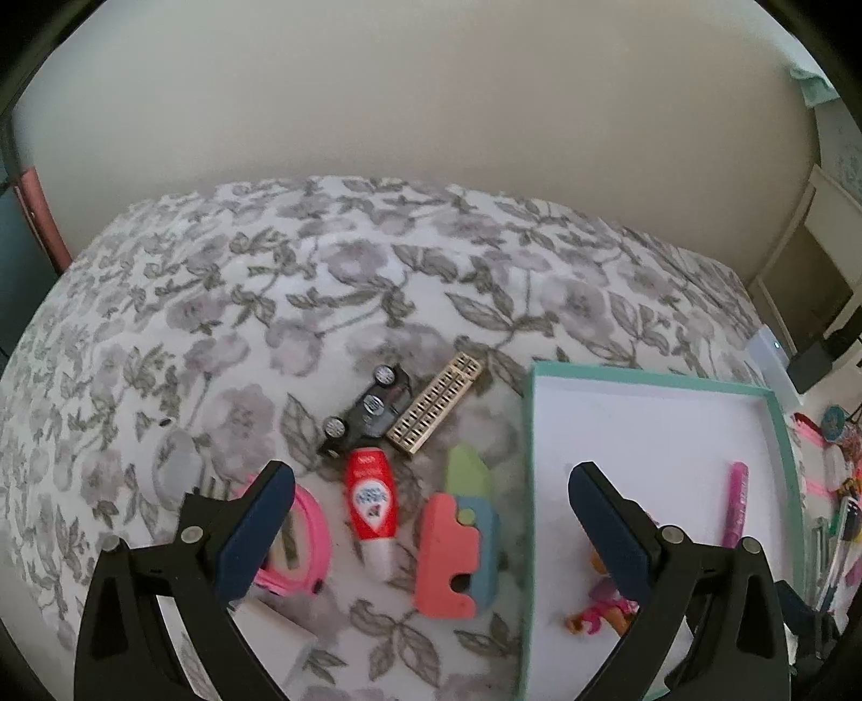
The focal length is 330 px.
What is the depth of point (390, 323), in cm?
25.8
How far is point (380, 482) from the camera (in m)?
0.174
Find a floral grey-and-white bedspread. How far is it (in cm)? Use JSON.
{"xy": [193, 351], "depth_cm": 23.8}
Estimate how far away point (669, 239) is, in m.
0.394
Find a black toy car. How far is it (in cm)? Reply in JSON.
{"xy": [387, 398], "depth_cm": 19.2}
